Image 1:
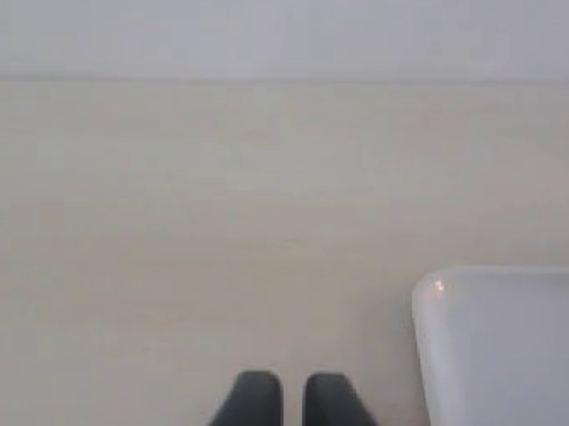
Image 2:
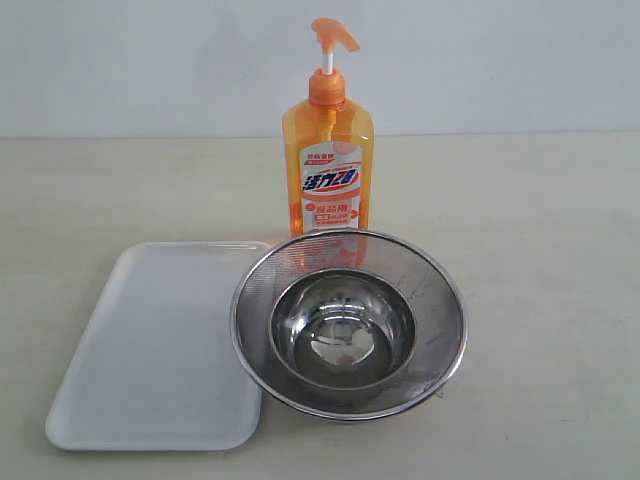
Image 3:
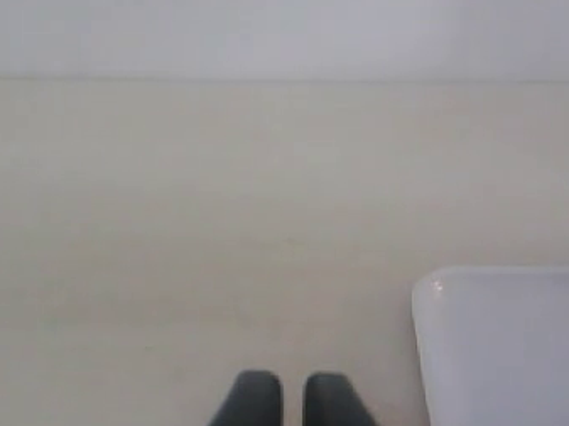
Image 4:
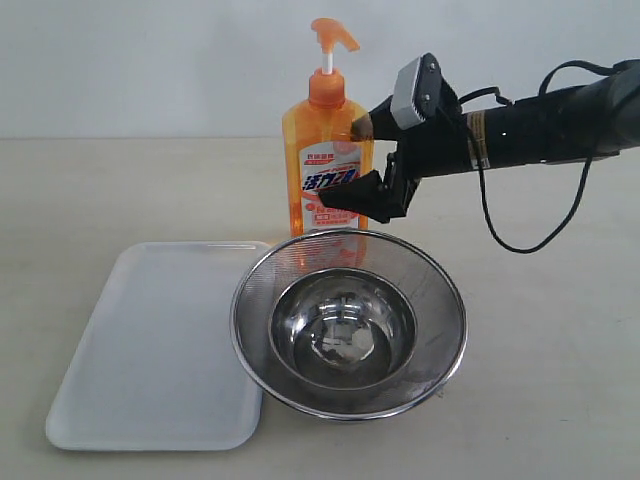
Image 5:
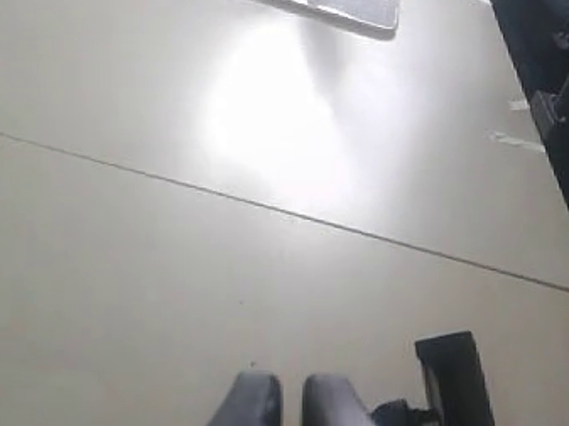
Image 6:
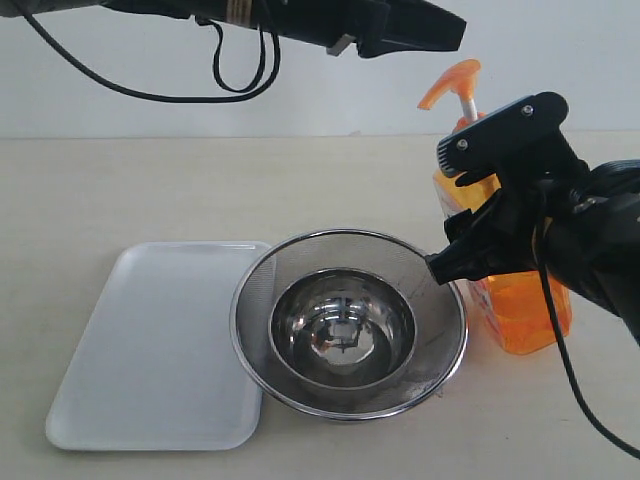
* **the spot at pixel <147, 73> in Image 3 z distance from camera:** 65.1 cm
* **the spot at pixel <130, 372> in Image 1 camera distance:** 38.2 cm
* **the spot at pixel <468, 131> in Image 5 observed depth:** 99.3 cm
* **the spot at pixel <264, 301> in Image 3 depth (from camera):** 42.7 cm
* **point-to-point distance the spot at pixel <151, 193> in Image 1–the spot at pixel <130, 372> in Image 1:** 15.9 cm
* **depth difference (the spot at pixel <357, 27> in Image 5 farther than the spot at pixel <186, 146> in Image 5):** 40.1 cm
